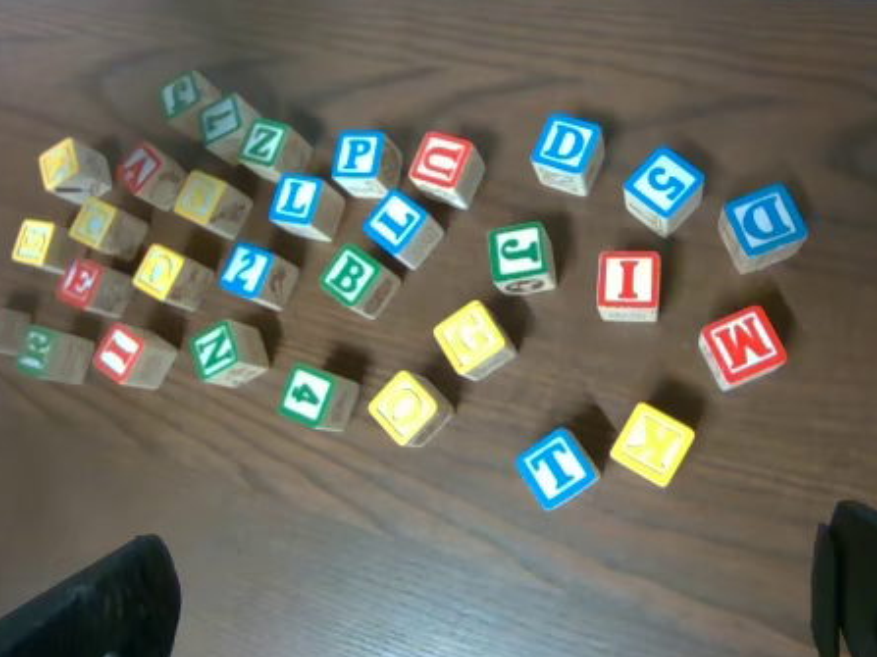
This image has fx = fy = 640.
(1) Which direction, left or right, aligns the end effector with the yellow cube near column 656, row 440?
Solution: Right
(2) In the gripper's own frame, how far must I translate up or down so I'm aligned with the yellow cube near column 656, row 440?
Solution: Down: 96 mm
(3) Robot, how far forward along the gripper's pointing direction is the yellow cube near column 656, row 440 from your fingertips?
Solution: Around 183 mm
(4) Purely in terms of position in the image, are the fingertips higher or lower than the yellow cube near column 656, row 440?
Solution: Lower
